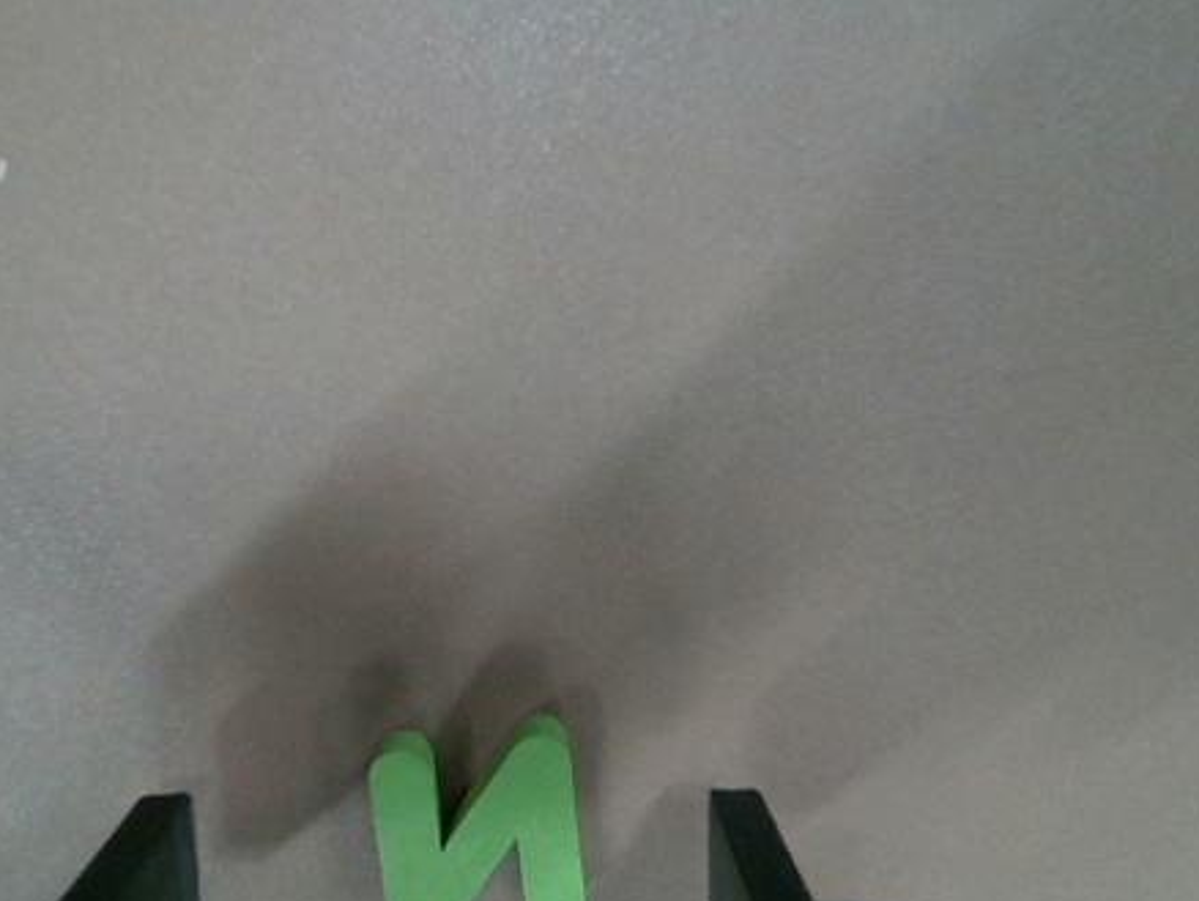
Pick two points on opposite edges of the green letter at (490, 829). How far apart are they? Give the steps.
Real size ≈ 3.1 cm
Opposite edges: (375, 844), (578, 819)
Size in pixels = √((578 - 375)² + (844 - 819)²) = 205 px
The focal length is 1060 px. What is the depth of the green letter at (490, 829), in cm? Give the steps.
Depth = focal length · real size / size in pixels = 1060 · 3.1 / 205 = 16.0 cm
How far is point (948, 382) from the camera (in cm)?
15.6
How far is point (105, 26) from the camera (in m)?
0.143
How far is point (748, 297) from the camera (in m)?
0.153
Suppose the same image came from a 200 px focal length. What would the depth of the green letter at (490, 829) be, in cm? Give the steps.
Depth = focal length · real size / size in pixels = 200 · 3.1 / 205 = 3.0 cm
